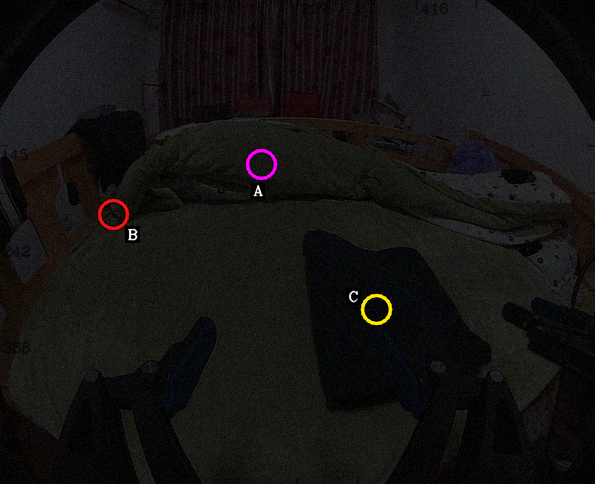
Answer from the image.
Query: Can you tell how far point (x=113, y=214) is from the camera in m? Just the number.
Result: 0.707
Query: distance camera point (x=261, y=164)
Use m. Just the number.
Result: 0.666
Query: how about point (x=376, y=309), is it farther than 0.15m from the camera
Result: yes
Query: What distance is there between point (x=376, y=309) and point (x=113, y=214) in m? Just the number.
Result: 0.976
